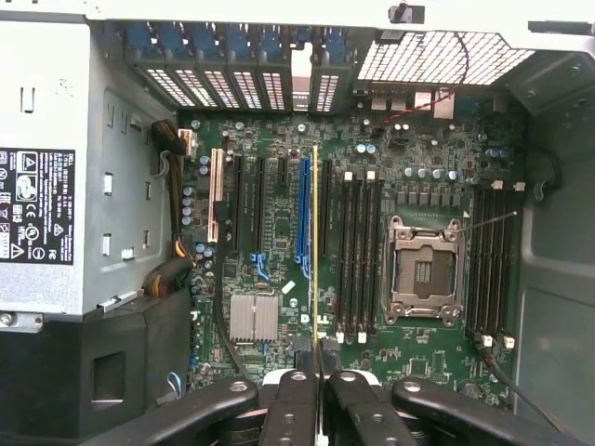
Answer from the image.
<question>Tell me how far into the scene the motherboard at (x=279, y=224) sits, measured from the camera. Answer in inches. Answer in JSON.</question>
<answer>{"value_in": 13.7}</answer>
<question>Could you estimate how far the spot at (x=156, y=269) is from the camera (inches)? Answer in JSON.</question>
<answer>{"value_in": 11.1}</answer>
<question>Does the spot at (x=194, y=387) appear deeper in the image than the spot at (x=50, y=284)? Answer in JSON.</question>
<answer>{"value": true}</answer>
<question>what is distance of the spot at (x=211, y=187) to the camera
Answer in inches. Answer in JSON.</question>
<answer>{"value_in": 13.1}</answer>
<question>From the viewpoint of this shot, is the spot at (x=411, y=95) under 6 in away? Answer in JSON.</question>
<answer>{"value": false}</answer>
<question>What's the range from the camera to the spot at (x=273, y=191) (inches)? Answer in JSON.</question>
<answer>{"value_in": 13.7}</answer>
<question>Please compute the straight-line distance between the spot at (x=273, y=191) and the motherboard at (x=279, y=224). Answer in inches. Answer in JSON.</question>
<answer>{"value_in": 1.2}</answer>
